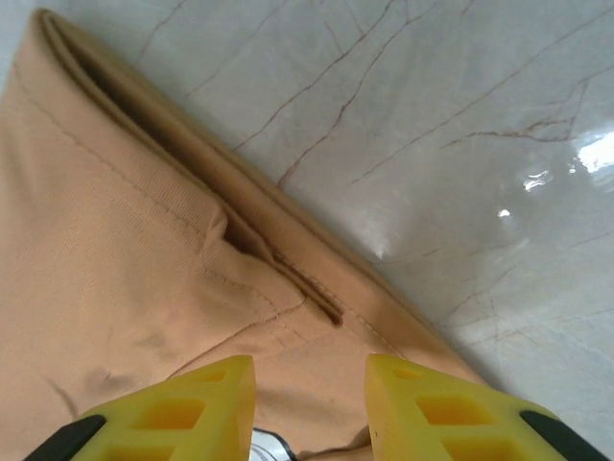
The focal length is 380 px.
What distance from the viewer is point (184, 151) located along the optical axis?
0.262 ft

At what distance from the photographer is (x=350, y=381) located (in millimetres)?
105

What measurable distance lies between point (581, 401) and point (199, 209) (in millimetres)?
110

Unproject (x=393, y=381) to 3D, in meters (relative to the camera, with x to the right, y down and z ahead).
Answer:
(0.018, 0.029, 0.073)

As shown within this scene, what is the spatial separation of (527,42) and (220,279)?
76mm

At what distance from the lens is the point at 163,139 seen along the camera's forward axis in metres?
0.079

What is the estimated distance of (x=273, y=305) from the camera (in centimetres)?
9.2

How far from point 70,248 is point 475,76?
0.103 m

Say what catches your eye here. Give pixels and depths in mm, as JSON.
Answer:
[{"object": "folded hem", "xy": [144, 160], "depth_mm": 79}]

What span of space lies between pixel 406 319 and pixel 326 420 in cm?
4.9

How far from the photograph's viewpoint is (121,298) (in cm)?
10.5

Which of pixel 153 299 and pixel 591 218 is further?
pixel 153 299

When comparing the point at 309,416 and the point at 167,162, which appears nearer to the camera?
the point at 167,162

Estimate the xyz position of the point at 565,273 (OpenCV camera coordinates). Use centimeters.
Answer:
(5.7, 0.9, 8.1)

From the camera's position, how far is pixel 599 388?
9.5cm

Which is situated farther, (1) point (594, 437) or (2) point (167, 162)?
(1) point (594, 437)

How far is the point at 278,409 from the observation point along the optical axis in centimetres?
12.0

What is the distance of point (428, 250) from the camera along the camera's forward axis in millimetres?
85
